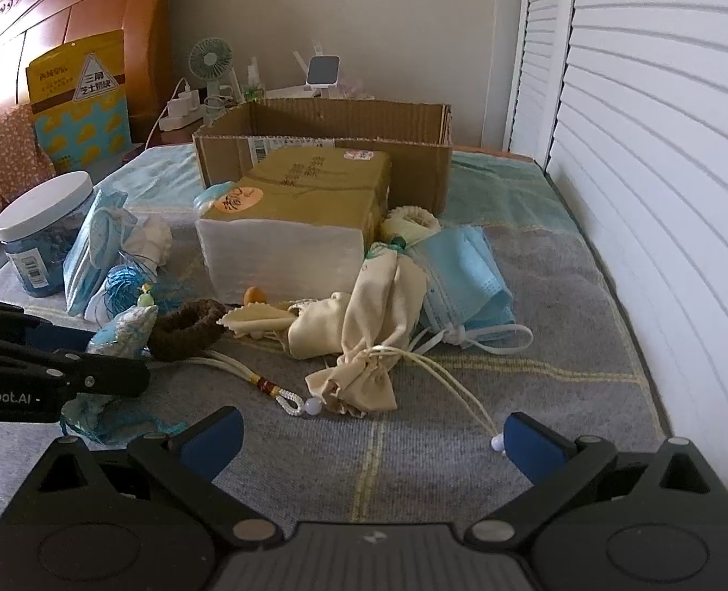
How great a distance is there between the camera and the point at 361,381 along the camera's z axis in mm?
166

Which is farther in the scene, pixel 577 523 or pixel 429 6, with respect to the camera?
pixel 429 6

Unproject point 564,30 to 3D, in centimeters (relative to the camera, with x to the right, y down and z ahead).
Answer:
(23.6, -32.4, 36.5)

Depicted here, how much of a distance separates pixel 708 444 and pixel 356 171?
0.261m

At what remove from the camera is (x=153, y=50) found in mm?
750

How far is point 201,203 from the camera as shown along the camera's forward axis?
272 millimetres

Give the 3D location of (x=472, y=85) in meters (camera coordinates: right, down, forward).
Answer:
(0.267, -0.531, 0.893)

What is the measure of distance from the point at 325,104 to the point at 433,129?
4.77 inches

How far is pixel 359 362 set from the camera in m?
0.169

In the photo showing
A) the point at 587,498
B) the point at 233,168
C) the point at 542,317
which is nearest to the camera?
the point at 587,498

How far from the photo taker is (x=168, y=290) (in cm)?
25.9

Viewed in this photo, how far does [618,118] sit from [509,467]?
0.295m

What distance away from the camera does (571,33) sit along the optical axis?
0.360m

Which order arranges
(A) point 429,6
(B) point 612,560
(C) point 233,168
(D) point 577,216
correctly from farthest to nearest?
(A) point 429,6
(D) point 577,216
(C) point 233,168
(B) point 612,560

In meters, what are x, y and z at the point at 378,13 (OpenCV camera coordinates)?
(0.029, -0.693, 0.816)

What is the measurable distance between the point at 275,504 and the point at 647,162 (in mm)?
309

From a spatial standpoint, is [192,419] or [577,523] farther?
[192,419]

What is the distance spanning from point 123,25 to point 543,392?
1147 mm

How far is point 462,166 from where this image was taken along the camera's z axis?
42.4cm

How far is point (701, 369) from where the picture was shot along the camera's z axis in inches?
6.11

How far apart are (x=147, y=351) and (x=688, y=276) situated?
1.029ft

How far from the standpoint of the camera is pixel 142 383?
0.586 feet

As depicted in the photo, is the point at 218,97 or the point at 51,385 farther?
the point at 218,97
